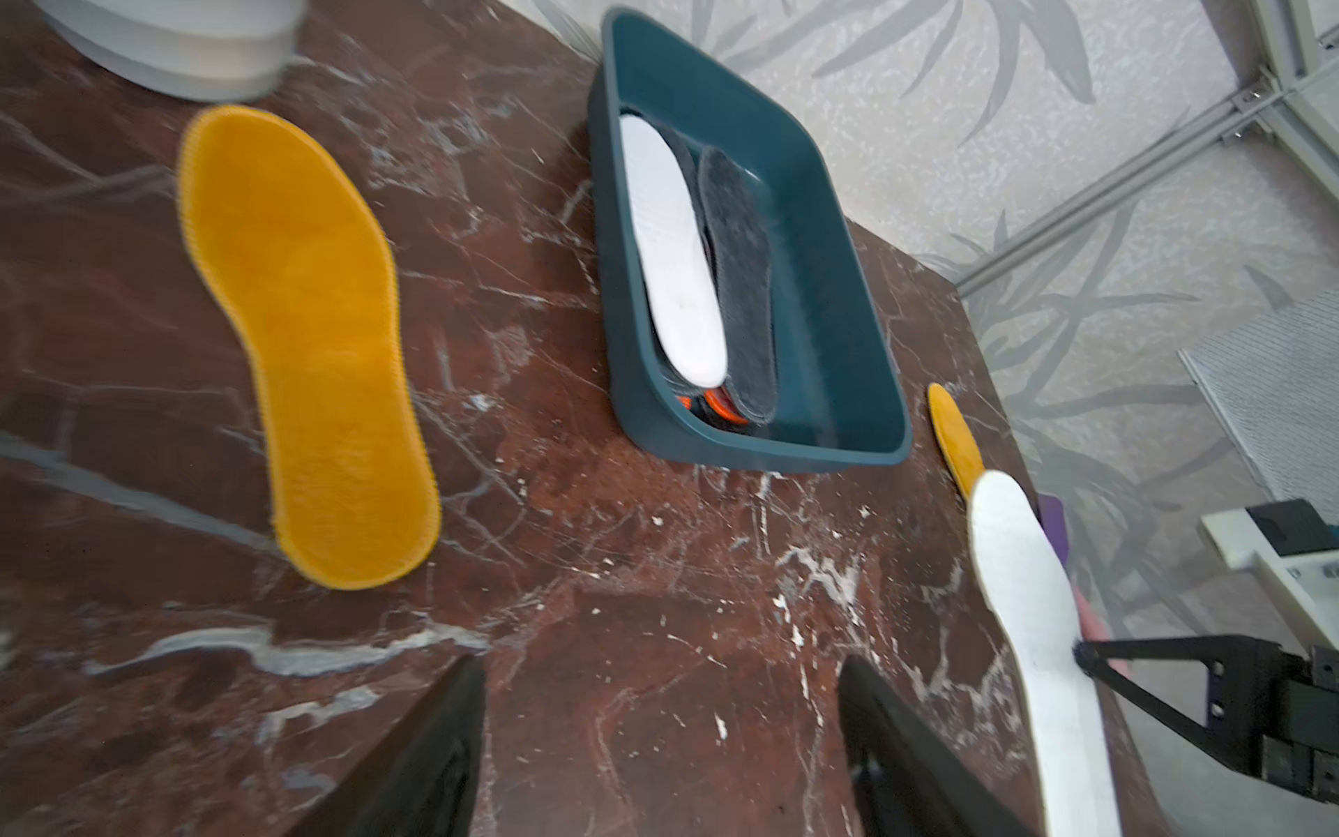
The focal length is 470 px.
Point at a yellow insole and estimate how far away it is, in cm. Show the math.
Position in the image: (286, 242)
Opposite edges: (244, 107), (391, 580)
Size in pixels = √((391 - 244)² + (580 - 107)²) = 495 px
Real size ≈ 24.0 cm
Distance = focal length · real size / size in pixels = 470 · 24.0 / 495 = 22.8 cm
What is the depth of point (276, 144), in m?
0.244
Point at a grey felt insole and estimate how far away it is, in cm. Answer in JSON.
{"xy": [741, 257], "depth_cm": 38.1}
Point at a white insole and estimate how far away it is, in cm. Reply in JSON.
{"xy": [681, 291], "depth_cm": 31.1}
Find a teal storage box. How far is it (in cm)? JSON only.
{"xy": [839, 425], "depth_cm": 40.7}
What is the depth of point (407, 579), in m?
0.209
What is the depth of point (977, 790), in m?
0.062
